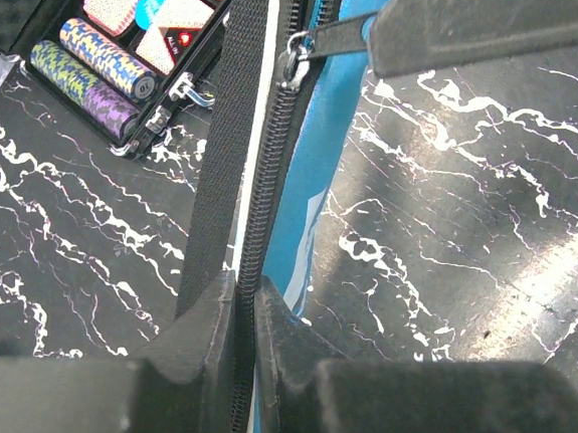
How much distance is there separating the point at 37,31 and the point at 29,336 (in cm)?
37.5

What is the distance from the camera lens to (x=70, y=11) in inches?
20.56

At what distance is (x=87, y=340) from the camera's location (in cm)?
48.0

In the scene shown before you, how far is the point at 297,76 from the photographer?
0.12 meters

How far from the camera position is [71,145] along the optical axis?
20.69 inches

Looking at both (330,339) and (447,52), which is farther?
(330,339)

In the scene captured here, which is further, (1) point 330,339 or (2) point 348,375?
(1) point 330,339

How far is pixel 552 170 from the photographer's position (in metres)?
0.41

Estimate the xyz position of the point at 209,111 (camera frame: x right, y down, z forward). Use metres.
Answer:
(-0.090, -0.118, 0.487)

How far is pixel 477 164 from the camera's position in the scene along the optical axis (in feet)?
1.37

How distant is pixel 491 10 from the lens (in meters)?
0.09

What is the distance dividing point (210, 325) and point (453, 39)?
0.264 ft

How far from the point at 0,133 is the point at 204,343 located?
61.7 centimetres

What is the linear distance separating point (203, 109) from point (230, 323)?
422 millimetres

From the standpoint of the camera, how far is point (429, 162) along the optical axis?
16.86 inches

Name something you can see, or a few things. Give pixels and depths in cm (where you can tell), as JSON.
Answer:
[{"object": "zipper tape", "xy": [266, 196], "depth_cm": 12.0}, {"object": "black strap", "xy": [224, 136]}]

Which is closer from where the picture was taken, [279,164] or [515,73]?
[279,164]

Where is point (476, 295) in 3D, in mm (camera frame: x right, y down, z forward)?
(167, 71, 401)
